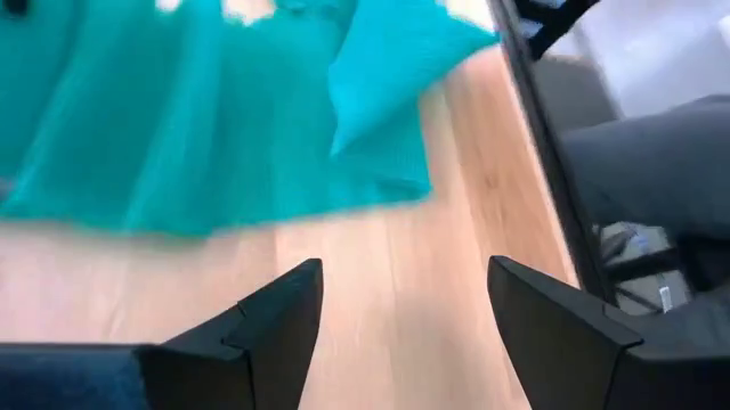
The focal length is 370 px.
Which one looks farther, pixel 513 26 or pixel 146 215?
pixel 513 26

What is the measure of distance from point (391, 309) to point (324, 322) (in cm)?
2.5

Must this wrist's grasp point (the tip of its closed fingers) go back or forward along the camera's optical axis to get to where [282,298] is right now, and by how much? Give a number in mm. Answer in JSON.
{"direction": "back", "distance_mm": 34}

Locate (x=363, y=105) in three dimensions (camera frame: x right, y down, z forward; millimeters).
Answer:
(-2, -43, 155)

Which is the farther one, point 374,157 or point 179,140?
point 374,157

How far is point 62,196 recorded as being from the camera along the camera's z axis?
0.106 metres

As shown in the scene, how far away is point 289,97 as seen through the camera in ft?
0.498

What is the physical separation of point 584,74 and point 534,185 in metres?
1.692

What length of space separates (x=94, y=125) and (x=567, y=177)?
20.6cm

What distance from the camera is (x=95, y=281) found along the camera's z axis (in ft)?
0.345

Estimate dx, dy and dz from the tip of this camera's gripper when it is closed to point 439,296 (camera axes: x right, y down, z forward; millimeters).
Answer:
(17, 15, 31)

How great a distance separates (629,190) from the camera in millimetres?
491

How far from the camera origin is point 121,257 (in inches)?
4.32

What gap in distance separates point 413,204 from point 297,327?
0.086m

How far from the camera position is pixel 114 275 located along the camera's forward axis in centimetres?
10.7

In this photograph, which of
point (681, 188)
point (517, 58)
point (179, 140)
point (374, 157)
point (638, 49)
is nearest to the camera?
point (179, 140)

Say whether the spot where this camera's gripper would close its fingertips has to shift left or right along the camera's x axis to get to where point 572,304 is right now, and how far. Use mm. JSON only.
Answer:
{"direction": "right", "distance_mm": 30}

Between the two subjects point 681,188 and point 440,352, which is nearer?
point 440,352

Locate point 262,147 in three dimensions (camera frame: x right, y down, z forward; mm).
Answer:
(-39, -23, 140)

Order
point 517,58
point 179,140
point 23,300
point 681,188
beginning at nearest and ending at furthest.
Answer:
point 23,300, point 179,140, point 517,58, point 681,188

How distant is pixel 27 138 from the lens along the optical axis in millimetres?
108

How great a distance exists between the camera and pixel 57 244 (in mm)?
105

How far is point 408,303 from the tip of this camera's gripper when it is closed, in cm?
3.1

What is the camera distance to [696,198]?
46.9 centimetres

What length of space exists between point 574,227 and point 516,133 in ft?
0.182

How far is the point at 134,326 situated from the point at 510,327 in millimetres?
102

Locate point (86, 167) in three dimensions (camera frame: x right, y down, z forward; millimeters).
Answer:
(-85, -12, 111)
